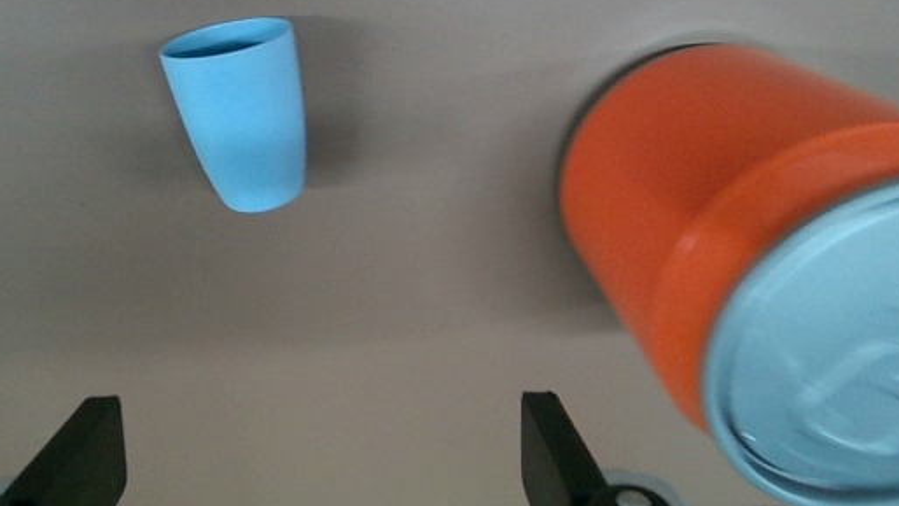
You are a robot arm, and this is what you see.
The arm sets a ruler down so it separates the small light-blue cup @ [233, 76] from the orange can @ [742, 191]. Which side of the ruler is the small light-blue cup @ [233, 76] on in the image, right or left?
left

If the orange can @ [742, 191] were mistakenly moved to exactly where the small light-blue cup @ [233, 76] is, would it shift to the left or right?
left

